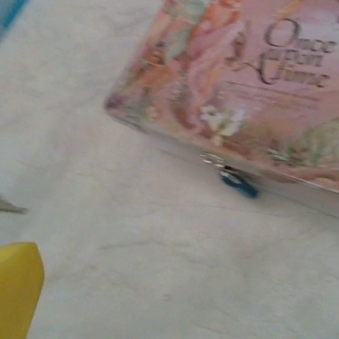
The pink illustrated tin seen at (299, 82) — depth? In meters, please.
The pink illustrated tin seen at (299, 82) sits 0.248 metres from the camera.
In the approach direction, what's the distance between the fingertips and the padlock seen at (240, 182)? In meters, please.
For the fingertips to be even with the padlock seen at (240, 182), the arm must advance 0.165 metres.
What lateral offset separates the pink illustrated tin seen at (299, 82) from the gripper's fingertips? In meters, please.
The left/right displacement of the pink illustrated tin seen at (299, 82) relative to the tool tip is 0.070 metres to the right.
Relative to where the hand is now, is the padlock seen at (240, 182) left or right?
The lateral correction needed for the padlock seen at (240, 182) is to the right.
